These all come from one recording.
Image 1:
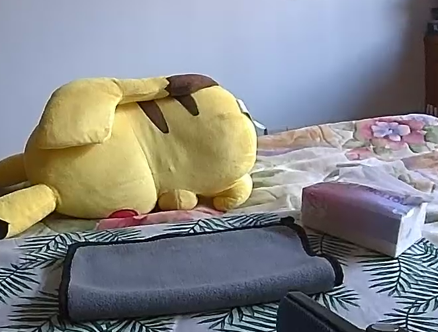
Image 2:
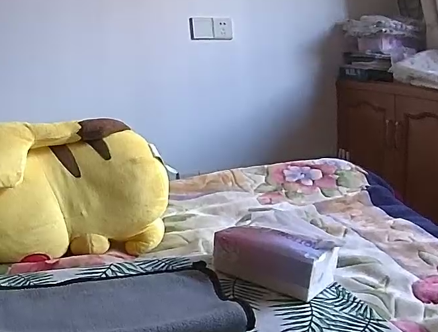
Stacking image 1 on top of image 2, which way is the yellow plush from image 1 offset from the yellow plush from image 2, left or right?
Right.
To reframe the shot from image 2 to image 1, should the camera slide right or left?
Left.
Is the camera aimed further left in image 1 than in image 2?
Yes.
